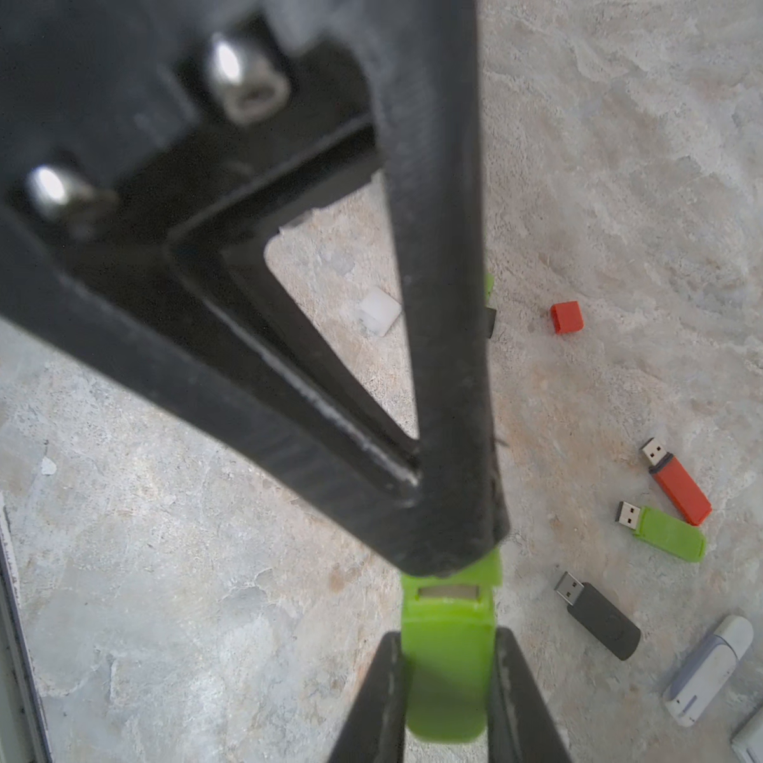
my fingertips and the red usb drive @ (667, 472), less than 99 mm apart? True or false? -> false
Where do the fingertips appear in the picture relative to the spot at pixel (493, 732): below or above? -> The fingertips appear above the spot at pixel (493, 732) in the picture.
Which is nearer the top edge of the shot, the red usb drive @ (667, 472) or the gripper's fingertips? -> The red usb drive @ (667, 472) is nearer the top of the shot than the gripper's fingertips.
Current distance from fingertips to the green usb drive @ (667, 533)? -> The gap is 20.6 cm.
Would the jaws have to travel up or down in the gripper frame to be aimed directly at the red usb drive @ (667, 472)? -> It's down.
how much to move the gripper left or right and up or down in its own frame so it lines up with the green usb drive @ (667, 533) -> You'd move 13.0 cm right and 8.8 cm down.
